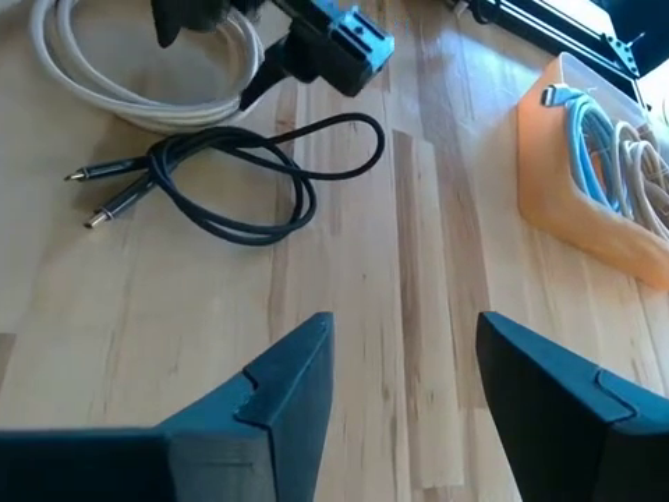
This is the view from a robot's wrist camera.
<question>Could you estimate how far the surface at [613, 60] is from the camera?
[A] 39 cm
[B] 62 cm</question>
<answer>B</answer>
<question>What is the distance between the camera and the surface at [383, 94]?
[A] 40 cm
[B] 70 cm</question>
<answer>A</answer>
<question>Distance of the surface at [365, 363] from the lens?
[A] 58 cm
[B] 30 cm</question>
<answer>B</answer>
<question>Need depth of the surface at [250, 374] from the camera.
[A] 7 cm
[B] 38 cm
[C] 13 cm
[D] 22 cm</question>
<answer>A</answer>
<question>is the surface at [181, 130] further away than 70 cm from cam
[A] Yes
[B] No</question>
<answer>B</answer>
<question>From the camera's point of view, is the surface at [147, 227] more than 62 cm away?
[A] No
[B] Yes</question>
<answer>A</answer>
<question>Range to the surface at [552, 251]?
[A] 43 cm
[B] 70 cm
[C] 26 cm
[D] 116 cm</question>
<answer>A</answer>
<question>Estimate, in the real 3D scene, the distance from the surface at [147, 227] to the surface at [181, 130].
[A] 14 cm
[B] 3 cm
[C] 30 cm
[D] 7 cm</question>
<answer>D</answer>
